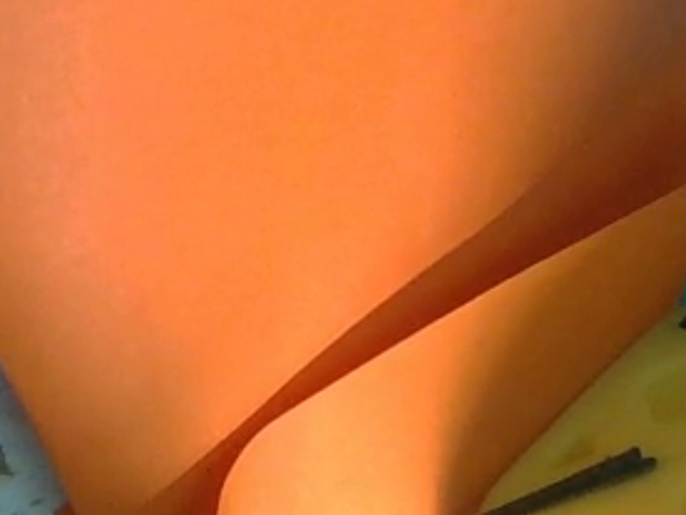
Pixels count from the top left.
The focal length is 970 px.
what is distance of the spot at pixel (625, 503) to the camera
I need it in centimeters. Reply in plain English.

Relative to the camera, the spot at pixel (625, 503) sits at a depth of 10.0 cm.

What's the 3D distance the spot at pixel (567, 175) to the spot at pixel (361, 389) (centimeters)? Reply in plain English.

The Euclidean distance from the spot at pixel (567, 175) to the spot at pixel (361, 389) measures 3.6 cm.

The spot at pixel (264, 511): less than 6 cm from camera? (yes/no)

No.

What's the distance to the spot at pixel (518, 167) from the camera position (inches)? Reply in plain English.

From where the picture was taken, the spot at pixel (518, 167) is about 4.3 in away.

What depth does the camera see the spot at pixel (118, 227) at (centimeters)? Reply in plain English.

In camera coordinates, the spot at pixel (118, 227) has a depth of 8.1 cm.

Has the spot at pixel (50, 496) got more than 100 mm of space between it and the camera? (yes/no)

No.

